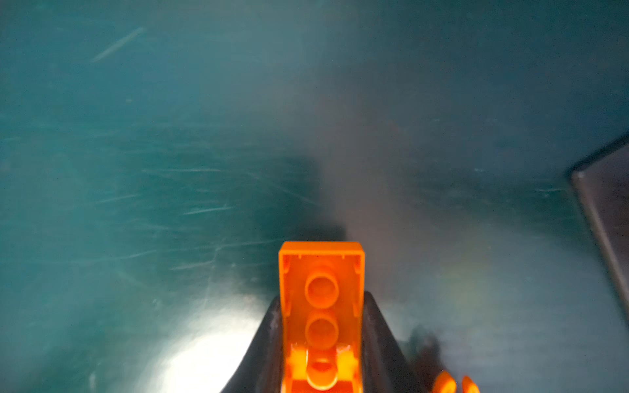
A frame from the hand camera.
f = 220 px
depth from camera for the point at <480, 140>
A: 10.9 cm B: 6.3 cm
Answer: A
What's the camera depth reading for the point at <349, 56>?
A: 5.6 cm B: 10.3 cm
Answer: B
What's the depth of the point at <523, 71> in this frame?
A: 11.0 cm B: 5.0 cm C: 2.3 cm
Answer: A
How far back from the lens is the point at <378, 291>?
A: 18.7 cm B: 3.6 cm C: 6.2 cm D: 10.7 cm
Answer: D
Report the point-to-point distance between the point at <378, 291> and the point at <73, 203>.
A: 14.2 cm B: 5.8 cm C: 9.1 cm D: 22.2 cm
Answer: A
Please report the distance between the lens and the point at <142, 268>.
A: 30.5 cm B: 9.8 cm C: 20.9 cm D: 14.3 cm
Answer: B
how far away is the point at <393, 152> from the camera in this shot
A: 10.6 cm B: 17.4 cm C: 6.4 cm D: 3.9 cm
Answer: A
